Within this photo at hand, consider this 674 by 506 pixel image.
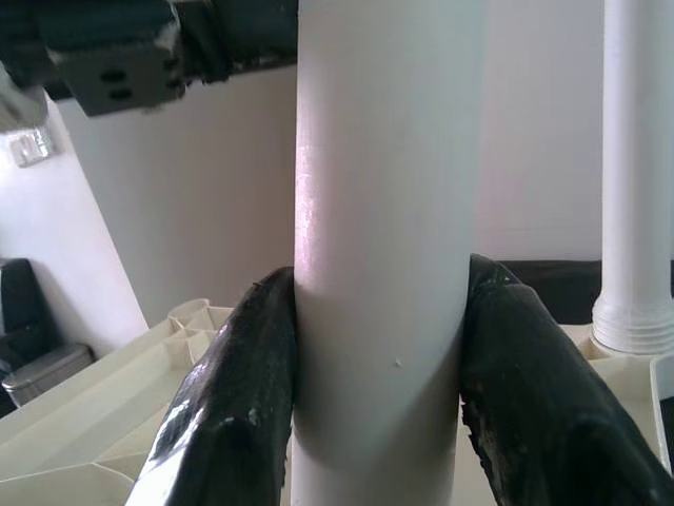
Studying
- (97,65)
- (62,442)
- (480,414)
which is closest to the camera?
(480,414)

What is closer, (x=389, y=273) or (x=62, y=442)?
(x=389, y=273)

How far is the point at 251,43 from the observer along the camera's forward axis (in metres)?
0.109

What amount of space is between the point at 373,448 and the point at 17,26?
0.111 metres

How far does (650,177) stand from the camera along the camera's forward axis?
24.1cm

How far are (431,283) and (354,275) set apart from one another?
13mm

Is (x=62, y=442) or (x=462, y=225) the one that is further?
(x=62, y=442)

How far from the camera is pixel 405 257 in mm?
68

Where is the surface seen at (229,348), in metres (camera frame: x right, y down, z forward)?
(-0.017, 0.016, 0.065)

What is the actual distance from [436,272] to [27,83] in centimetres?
10.4

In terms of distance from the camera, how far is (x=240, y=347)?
0.215 ft

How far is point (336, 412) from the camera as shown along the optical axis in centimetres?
7.4

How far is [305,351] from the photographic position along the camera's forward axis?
0.077m

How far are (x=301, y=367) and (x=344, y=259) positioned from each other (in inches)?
0.90

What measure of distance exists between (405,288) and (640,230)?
0.800 feet

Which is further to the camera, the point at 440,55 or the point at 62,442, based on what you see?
the point at 62,442

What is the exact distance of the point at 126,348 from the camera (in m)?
0.483

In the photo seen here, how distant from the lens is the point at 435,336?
0.071 m

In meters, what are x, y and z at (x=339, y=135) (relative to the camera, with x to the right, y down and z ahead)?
(0.000, -0.018, 0.070)

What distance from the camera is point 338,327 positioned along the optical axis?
0.072 metres

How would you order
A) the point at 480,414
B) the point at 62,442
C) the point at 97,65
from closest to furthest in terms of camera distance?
the point at 480,414 < the point at 97,65 < the point at 62,442

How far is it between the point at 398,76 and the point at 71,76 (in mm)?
75

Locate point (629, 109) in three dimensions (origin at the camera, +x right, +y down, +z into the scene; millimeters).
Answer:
(164, -77, 238)
